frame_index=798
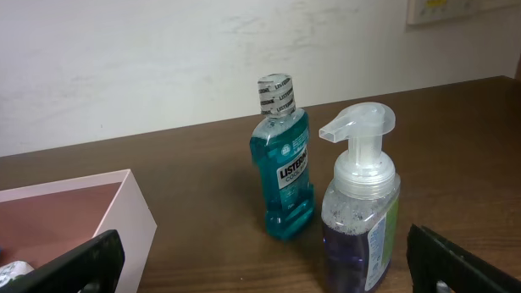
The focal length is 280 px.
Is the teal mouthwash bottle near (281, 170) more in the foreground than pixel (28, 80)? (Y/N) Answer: Y.
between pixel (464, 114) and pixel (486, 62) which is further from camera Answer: Pixel (486, 62).
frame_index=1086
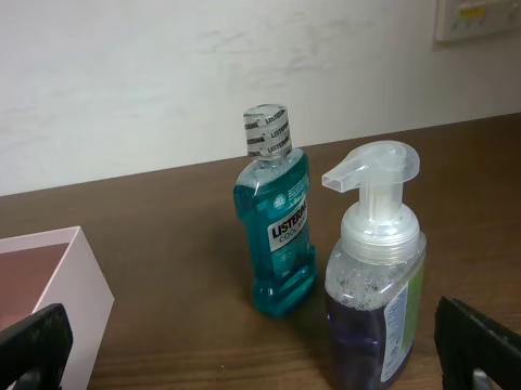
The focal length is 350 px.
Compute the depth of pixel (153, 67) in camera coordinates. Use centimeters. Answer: 54.3 centimetres.
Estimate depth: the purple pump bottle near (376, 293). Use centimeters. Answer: 19.2 centimetres.
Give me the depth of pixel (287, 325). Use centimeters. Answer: 30.2 centimetres.
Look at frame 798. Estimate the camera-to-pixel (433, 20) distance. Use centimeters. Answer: 55.1 centimetres.
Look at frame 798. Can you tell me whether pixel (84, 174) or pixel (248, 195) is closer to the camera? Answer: Pixel (248, 195).
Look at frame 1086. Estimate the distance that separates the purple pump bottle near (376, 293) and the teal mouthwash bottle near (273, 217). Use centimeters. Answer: 9.4 centimetres.
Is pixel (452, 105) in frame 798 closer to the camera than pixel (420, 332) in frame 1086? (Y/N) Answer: N.
